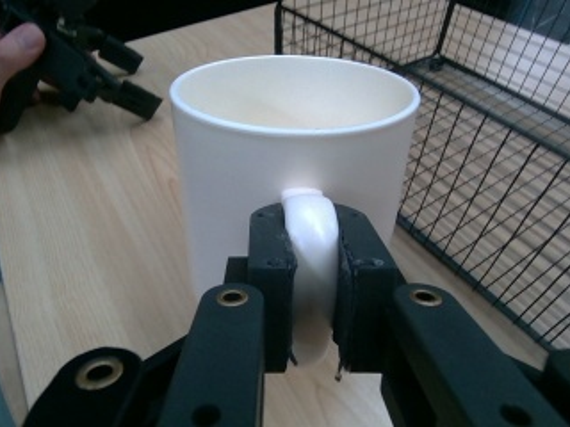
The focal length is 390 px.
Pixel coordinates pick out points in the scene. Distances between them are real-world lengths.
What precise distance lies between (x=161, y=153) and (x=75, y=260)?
11.5cm

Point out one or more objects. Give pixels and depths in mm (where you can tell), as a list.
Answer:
- black wire basket (521, 152)
- white mug (289, 168): 98 mm

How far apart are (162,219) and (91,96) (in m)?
0.119

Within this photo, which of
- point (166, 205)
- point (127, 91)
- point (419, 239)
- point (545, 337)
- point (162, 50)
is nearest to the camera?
point (545, 337)

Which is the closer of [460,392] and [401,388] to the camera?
[460,392]

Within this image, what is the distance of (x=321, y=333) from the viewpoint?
0.090 m

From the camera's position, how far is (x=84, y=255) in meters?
0.254

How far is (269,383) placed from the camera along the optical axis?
19.8 centimetres

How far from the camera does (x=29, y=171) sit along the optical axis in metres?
0.311

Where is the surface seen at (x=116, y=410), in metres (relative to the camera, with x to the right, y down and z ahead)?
(-0.022, 0.025, 0.048)

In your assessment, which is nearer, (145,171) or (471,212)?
(471,212)

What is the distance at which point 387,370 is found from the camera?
0.076m

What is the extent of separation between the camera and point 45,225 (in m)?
0.273

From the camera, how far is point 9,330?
309 mm

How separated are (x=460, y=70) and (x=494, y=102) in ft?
0.210

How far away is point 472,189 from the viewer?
291 millimetres

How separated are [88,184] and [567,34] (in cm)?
197.8

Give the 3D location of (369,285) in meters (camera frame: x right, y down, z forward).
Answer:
(0.016, 0.014, 0.075)
